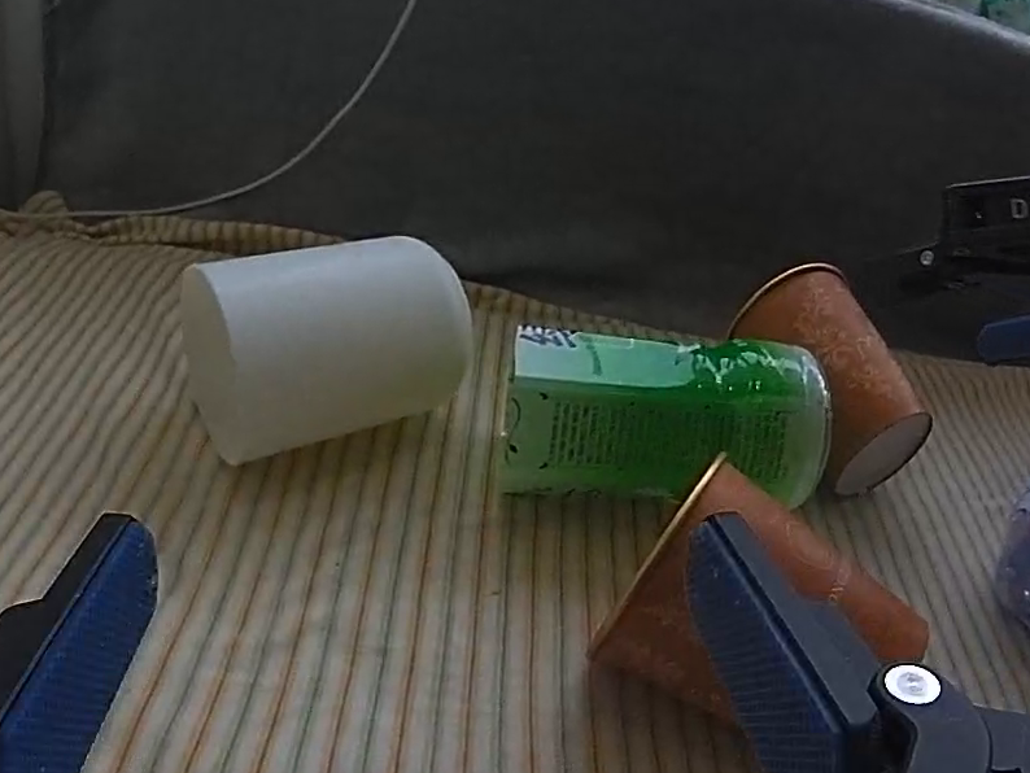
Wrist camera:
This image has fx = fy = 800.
Determine whether the green plastic bottle is narrower than 24 mm.
no
Compute the depth of the white cylinder at (304,344) in camera coordinates. I need it in millimetres.
263
From the green plastic bottle at (606,415), how far is the orange paper cup at (808,309) in millimetres?
117
